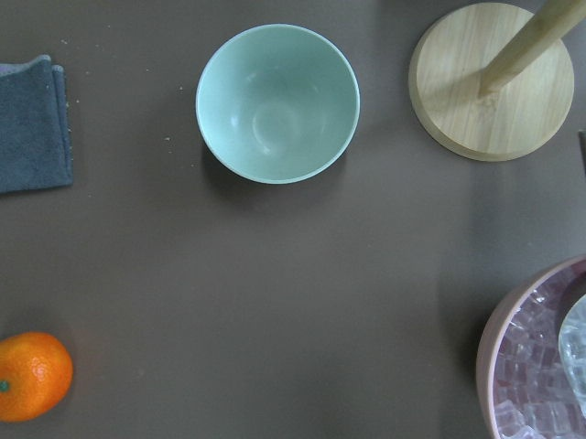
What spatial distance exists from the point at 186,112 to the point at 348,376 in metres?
0.289

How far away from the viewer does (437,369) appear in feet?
1.241

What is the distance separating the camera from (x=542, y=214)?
388 millimetres

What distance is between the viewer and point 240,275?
0.393 metres

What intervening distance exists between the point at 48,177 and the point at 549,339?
1.473 feet

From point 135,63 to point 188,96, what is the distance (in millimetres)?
63

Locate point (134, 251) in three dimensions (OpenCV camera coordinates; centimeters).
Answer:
(-15.1, 3.2, 39.9)

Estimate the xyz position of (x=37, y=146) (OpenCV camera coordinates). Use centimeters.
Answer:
(-24.2, -6.8, 40.0)

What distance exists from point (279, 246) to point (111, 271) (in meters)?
0.160

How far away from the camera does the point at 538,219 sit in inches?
15.25

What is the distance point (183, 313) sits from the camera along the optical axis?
0.391m

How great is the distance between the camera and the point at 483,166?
0.394 metres

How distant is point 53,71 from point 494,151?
42.3 centimetres

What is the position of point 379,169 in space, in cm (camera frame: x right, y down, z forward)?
(8.0, -4.6, 39.7)

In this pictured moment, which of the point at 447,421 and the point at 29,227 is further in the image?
the point at 29,227

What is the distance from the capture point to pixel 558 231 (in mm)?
386

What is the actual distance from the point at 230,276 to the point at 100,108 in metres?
0.208

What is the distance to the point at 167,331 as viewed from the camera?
1.281 feet

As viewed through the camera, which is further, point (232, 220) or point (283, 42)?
point (232, 220)

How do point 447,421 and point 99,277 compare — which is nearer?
point 447,421

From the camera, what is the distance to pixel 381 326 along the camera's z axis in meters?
0.384
